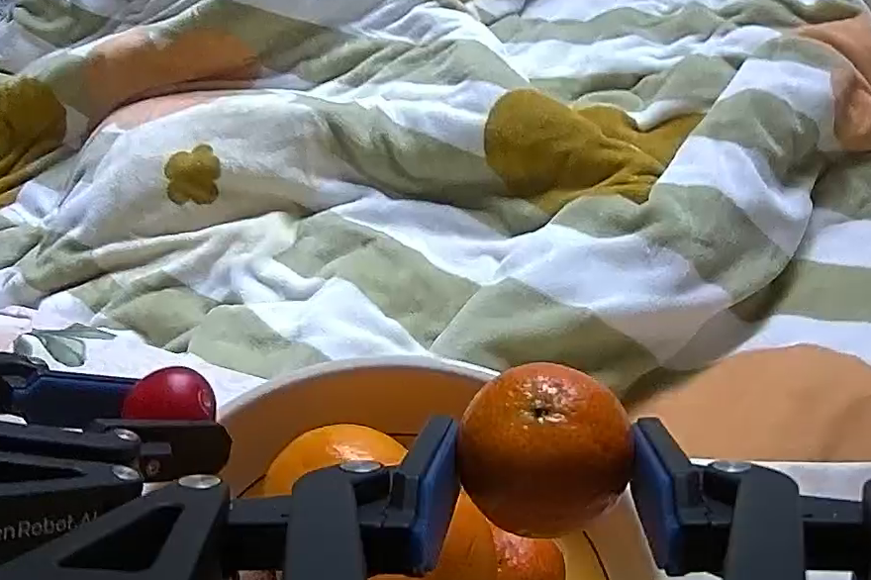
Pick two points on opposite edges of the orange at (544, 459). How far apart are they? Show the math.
Real span ~ 3.2 cm
Endpoints: (544, 363), (544, 537)
Span in pixels = 537 - 363 = 174 px
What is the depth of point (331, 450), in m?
0.204
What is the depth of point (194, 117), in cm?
68.9
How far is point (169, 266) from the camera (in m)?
0.617
